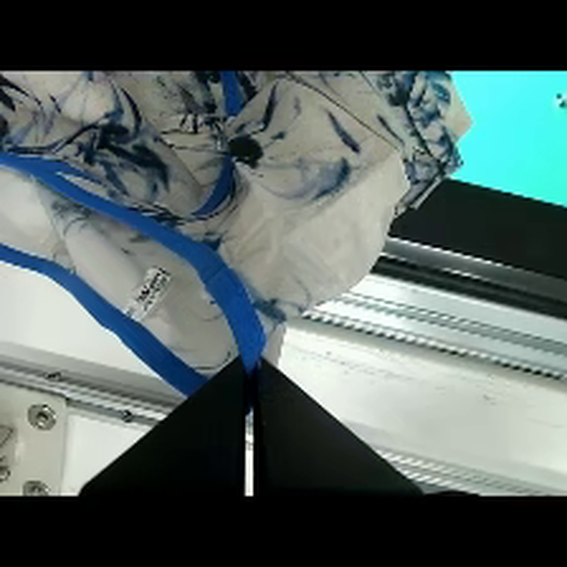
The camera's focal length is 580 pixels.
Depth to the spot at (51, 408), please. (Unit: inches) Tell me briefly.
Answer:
Around 15.8 inches.
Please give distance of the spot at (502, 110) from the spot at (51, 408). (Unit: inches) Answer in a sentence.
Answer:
It's about 13.0 inches.
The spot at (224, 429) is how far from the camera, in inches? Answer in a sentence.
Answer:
That's 4.6 inches.
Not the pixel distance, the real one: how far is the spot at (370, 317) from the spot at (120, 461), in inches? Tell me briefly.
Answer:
10.7 inches
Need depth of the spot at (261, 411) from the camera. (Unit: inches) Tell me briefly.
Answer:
About 4.9 inches from the camera.
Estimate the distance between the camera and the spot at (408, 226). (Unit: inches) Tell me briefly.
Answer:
Estimated at 13.0 inches.
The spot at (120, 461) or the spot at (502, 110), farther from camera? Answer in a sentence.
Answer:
I think the spot at (502, 110).
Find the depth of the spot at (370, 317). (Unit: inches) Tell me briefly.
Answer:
Maybe 14.1 inches.
